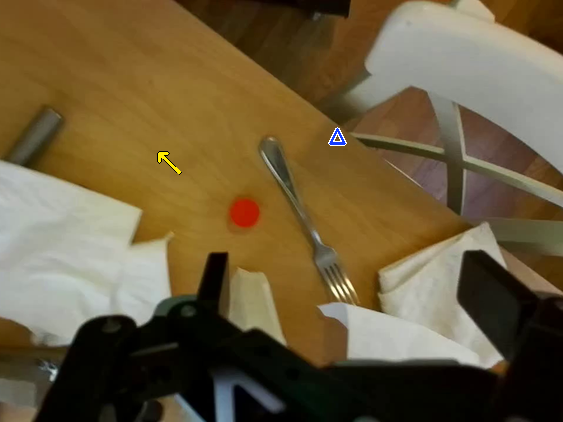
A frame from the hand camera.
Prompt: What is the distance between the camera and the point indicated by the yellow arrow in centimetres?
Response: 45.7 cm

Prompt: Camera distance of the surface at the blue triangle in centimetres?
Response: 47.9 cm

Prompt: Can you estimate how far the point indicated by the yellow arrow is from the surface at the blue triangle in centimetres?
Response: 19.5 cm

